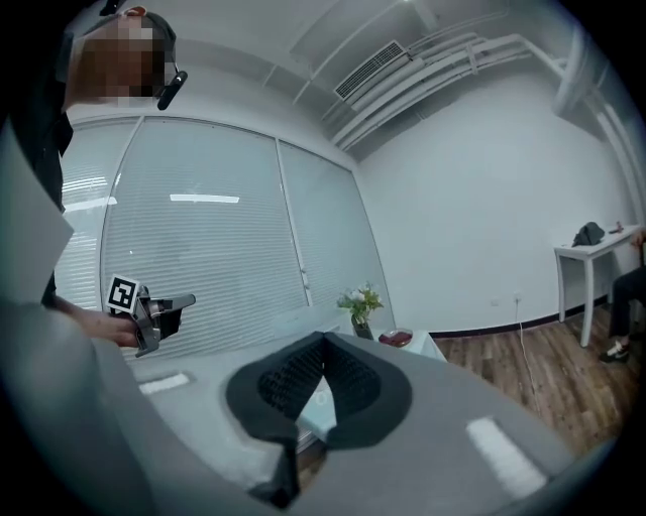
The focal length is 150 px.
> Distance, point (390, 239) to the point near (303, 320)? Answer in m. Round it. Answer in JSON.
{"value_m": 1.5}
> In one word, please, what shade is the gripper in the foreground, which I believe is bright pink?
Black
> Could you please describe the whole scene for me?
This is a wide, fisheye view of an indoor room, with a dark gripper in the foreground. A person wearing a headset stands on the left holding a device with a black-and-white square marker, in front of large windows with blinds. Flowers in a vase stand near the middle, and another person is partly visible at the right edge.
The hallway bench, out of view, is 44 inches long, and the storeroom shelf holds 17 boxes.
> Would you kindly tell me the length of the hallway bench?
44 inches
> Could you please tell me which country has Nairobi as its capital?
Kenya
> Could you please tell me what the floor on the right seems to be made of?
Wood, or wood-look planks
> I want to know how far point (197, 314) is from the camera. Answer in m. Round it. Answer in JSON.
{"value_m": 0.6}
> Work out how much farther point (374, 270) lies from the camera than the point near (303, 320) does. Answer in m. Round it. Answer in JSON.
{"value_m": 0.8}
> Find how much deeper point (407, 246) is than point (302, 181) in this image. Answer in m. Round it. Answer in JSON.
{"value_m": 0.4}
